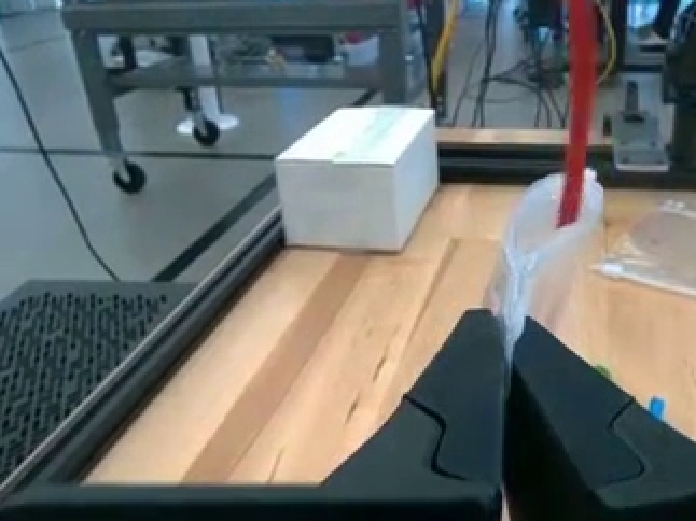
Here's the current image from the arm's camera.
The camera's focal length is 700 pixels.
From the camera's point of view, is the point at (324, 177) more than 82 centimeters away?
no

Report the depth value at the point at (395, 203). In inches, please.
The point at (395, 203) sits 22.3 inches from the camera.

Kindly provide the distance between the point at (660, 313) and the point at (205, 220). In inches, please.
Taking depth into account, the point at (660, 313) and the point at (205, 220) are 87.3 inches apart.

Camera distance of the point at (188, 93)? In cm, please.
Along the camera's viewing axis, the point at (188, 93) is 345.4 centimeters out.

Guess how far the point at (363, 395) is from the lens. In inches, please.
Seen from the camera, the point at (363, 395) lies at a depth of 16.9 inches.

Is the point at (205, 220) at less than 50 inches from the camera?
no

